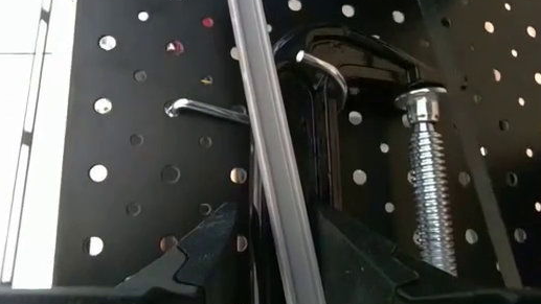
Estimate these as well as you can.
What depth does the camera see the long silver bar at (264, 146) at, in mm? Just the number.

103

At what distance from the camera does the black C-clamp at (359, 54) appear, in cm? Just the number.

13.7

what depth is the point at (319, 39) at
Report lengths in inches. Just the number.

5.2

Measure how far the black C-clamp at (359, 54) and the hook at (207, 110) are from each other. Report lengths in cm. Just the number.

6.4

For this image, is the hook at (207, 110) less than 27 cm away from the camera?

yes

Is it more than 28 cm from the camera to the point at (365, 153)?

no

